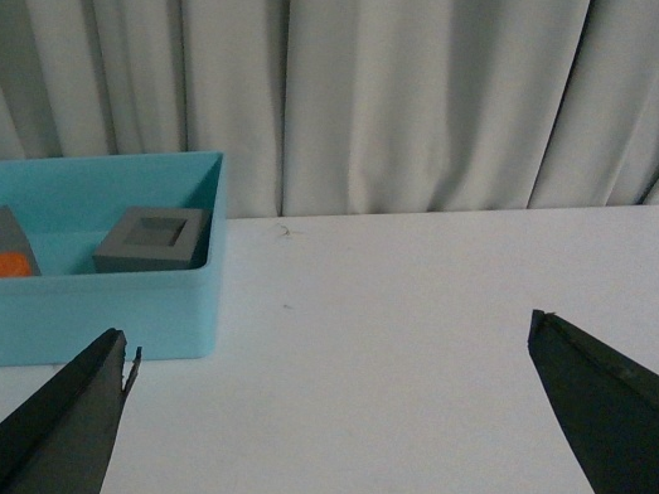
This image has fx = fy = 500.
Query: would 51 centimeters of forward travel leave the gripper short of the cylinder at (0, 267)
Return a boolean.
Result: false
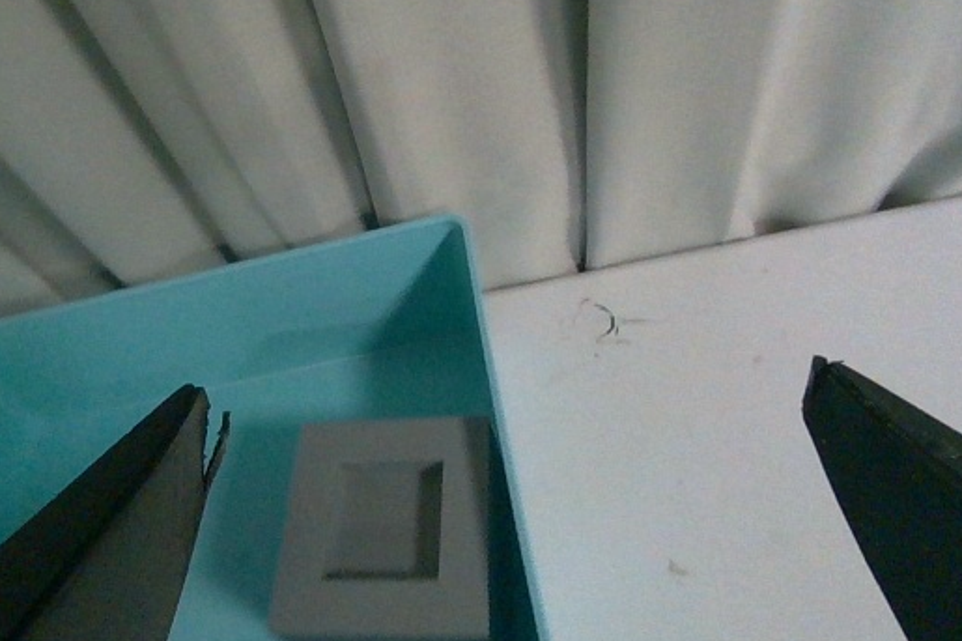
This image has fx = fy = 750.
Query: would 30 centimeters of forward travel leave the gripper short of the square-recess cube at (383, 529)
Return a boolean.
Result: false
